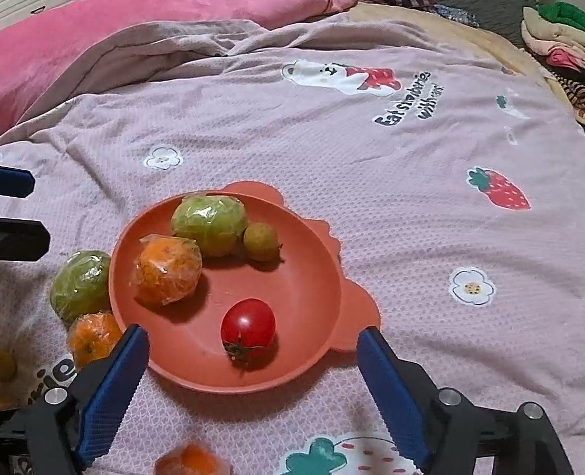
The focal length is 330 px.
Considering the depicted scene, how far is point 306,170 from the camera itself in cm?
27.2

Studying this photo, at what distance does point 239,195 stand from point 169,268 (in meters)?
0.09

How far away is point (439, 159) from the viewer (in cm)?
29.6

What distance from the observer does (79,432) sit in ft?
0.18

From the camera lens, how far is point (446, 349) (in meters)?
0.17

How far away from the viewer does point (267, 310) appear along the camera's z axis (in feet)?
0.54

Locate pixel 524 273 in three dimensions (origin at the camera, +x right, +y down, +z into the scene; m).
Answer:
(0.182, 0.026, 0.203)

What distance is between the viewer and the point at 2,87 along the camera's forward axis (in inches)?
10.74

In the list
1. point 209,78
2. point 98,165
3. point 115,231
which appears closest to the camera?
point 115,231

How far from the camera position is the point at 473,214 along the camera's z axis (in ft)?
0.80

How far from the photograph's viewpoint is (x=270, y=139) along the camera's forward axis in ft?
0.96

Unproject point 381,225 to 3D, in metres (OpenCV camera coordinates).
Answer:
(0.065, -0.009, 0.230)

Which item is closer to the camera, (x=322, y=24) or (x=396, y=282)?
(x=396, y=282)

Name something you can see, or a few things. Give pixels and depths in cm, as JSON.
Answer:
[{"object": "rose-pink blanket", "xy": [150, 16], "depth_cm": 39.8}, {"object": "pale pink bedspread", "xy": [361, 163], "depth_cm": 28.1}, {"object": "strawberry-print quilt", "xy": [308, 153], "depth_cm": 28.5}, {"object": "red tomato", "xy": [248, 327], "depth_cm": 15.4}]

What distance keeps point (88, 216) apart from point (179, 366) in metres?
0.16

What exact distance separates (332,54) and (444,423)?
54.5 centimetres

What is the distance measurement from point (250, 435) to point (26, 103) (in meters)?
0.47

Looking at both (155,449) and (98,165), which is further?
(98,165)
